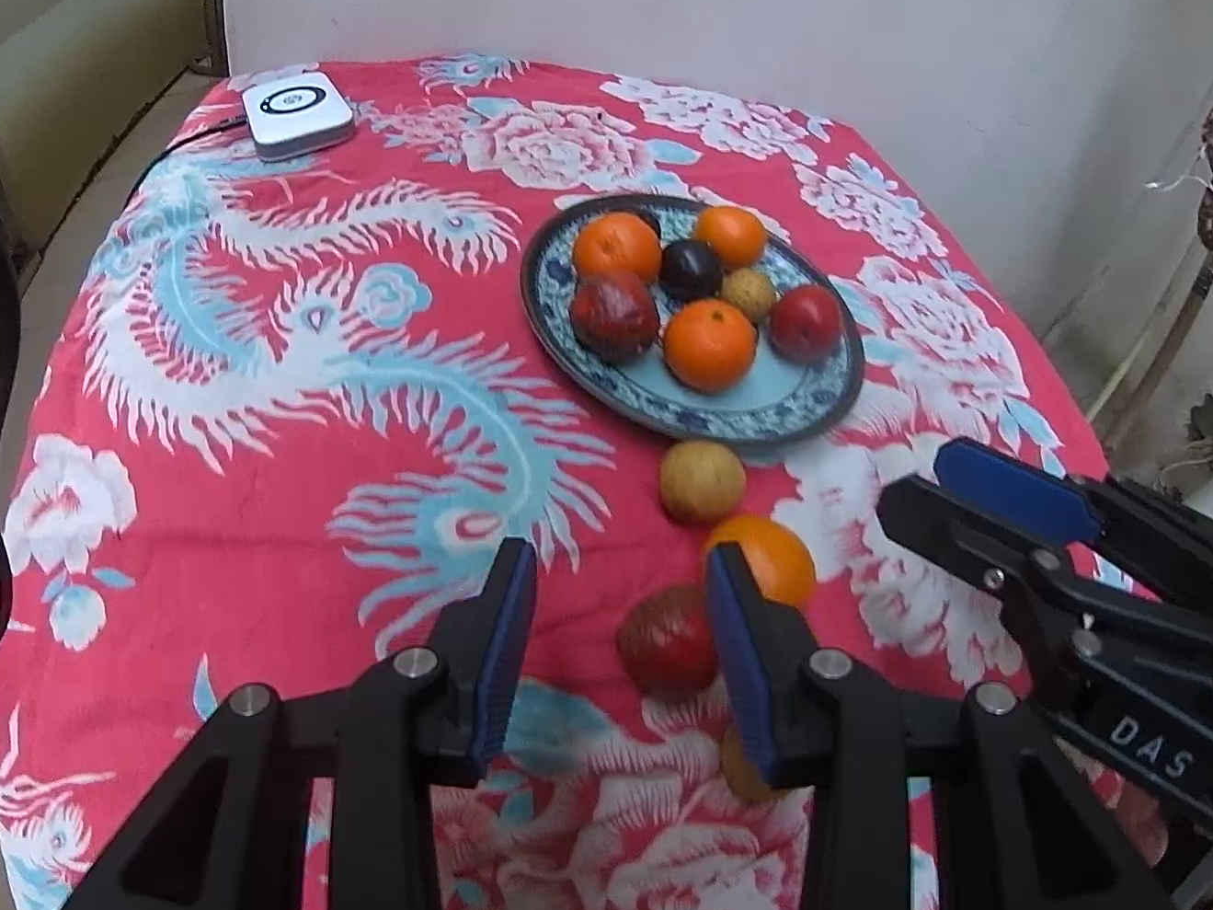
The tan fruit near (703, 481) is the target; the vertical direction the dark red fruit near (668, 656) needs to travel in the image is up.
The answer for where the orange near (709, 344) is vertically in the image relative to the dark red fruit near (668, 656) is up.
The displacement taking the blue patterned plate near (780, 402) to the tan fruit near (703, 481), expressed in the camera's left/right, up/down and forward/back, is 3.8 centimeters to the left, 2.4 centimeters down and 4.8 centimeters back.
